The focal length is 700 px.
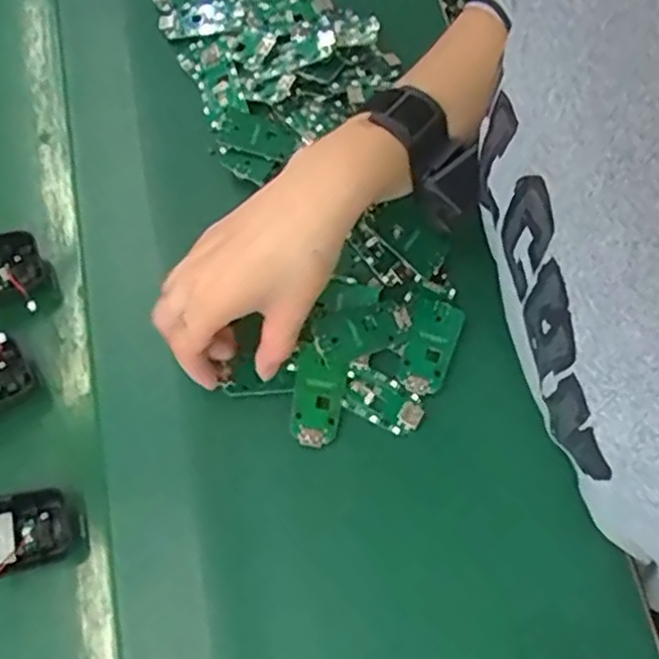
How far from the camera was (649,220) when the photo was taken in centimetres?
23.0

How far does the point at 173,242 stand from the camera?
24.52 inches

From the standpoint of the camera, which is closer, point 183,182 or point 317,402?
point 317,402

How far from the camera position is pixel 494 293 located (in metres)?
0.46

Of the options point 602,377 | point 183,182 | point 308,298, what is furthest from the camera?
point 183,182

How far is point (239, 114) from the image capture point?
19.80 inches

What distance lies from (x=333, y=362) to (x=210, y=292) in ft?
0.32

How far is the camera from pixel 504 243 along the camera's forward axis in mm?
355

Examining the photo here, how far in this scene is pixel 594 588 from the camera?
0.40 m

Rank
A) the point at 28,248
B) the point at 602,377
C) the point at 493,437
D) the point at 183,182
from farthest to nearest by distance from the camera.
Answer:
the point at 183,182 > the point at 28,248 > the point at 493,437 > the point at 602,377

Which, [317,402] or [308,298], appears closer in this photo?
[308,298]

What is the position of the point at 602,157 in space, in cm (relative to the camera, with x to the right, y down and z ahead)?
(9.7, -6.1, 25.0)

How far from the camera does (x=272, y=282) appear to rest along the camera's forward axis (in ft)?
1.23

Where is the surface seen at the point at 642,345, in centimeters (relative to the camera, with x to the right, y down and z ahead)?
(10.9, 0.5, 24.4)

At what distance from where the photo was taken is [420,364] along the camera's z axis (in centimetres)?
44.8

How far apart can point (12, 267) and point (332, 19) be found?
29.6 cm

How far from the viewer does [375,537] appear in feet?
1.38

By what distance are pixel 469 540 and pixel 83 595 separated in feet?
0.76

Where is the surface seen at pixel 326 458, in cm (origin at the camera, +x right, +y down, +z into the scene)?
(-0.2, 8.0, 43.1)

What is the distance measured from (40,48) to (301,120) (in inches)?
8.54

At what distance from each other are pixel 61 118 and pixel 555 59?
0.38m

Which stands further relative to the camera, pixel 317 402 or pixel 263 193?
pixel 317 402

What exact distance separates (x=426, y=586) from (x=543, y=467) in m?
0.10
